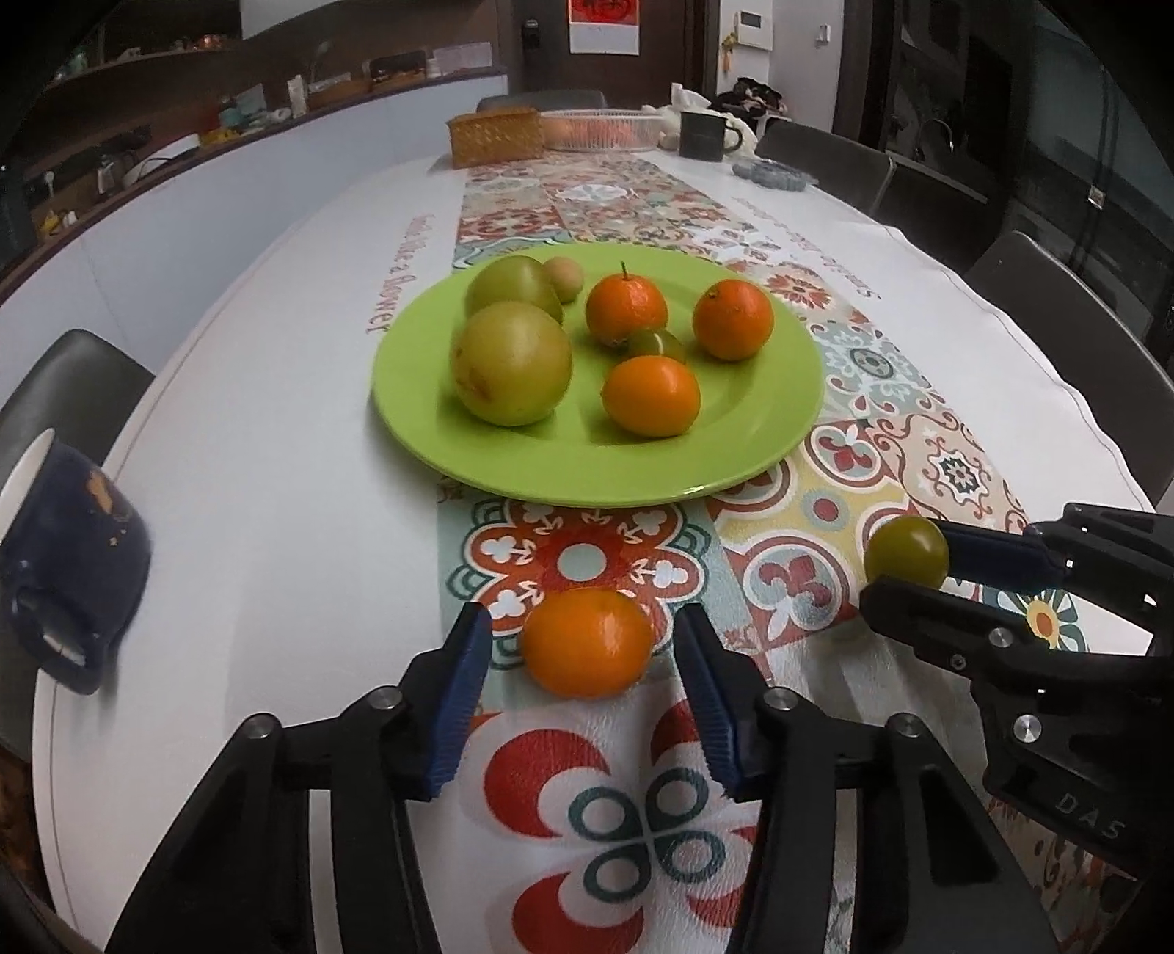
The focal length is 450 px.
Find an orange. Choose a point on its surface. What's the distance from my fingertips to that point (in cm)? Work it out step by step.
Where the fingertips would meet: at (581, 616), depth ≈ 13.1 cm
Orange: at (588, 641), depth ≈ 10.8 cm
Ahead = object depth - fingertip depth = 10.8 - 13.1 = -2.3 cm
Right of the fingertips ≈ 0.2 cm
Down from the fingertips ≈ 0.1 cm
Total distance = √(ahead² + right² + down²) = √((-2.3)² + 0.2² + 0.1²) = 2.3 cm
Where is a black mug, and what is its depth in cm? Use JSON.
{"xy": [703, 130], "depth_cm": 58.4}
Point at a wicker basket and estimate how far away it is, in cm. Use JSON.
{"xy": [495, 133], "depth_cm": 56.5}
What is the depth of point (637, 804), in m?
0.10
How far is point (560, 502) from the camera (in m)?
0.14
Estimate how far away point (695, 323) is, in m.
0.20
